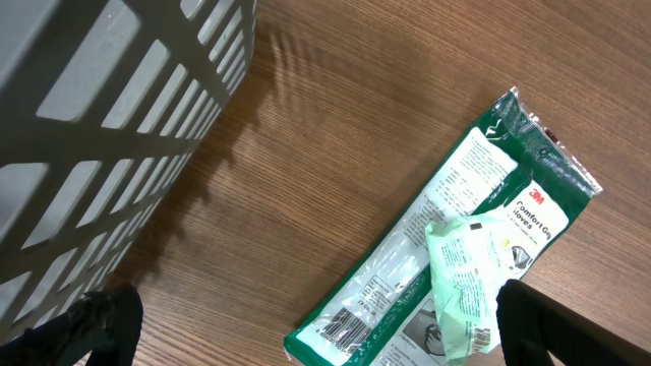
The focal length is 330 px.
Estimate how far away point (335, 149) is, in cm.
28.8
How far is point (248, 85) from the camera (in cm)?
27.7
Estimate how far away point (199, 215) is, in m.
0.28
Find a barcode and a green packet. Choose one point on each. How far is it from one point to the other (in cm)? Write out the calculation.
Barcode: pixel (347, 331), depth ≈ 28.1 cm
Green packet: pixel (510, 169), depth ≈ 29.6 cm
Offset in the image plane ≈ 20.3 cm
Depth offset = 29.6 - 28.1 = 1.5 cm
Straight-line distance = √(offset in the image plane² + depth offset²) = √(20.3² + 1.5²) = 20.4 cm
